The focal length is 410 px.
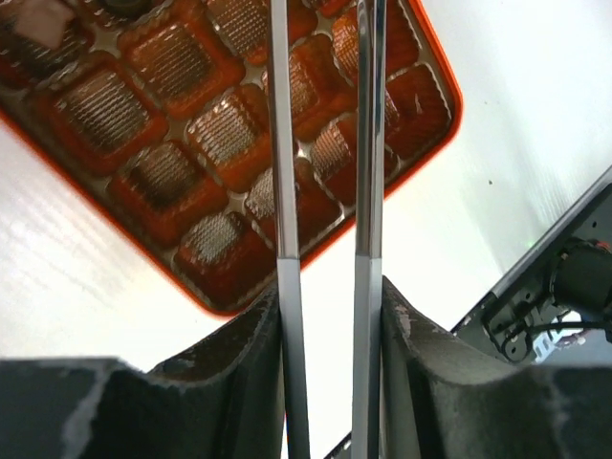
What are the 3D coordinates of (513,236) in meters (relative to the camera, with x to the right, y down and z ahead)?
(0.185, 0.006, 0.355)

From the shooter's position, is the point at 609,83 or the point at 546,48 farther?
the point at 609,83

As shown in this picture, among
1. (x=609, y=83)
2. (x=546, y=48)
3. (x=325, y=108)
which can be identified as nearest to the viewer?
(x=325, y=108)

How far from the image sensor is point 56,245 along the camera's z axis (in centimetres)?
22.8

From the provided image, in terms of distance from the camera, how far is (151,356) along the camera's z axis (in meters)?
0.263

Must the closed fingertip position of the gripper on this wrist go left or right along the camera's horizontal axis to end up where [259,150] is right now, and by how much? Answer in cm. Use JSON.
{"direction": "left", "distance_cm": 3.5}

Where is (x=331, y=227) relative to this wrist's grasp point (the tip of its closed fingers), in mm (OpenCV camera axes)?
(4, -20, 75)

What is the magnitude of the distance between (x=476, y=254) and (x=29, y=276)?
0.315 meters

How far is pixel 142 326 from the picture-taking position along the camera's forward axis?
257mm

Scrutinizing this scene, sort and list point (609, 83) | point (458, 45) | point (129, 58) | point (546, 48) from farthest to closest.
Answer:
point (609, 83) > point (546, 48) > point (458, 45) > point (129, 58)

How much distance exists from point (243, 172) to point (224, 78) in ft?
0.159

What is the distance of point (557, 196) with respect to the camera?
36.4 centimetres

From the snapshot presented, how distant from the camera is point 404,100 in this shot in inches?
9.46

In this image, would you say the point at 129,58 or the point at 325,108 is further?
the point at 325,108

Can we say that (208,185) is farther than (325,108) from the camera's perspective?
No

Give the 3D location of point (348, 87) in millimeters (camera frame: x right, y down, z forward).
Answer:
(23, -76, 219)

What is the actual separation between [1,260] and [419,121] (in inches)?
9.30

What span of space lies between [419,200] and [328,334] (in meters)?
0.122

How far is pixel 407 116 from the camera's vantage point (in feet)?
0.796

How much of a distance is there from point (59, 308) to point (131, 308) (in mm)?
36

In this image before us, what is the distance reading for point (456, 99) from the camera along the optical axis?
0.228 metres

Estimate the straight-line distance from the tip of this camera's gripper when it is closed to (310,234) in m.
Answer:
0.078

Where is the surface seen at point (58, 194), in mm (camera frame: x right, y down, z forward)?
(-127, -18, 223)

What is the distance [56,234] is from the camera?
227 mm

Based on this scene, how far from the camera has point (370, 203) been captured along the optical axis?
11.0 centimetres

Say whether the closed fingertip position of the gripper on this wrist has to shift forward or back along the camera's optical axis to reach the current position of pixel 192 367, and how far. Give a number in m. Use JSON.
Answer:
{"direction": "back", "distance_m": 0.077}

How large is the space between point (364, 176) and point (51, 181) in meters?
0.182
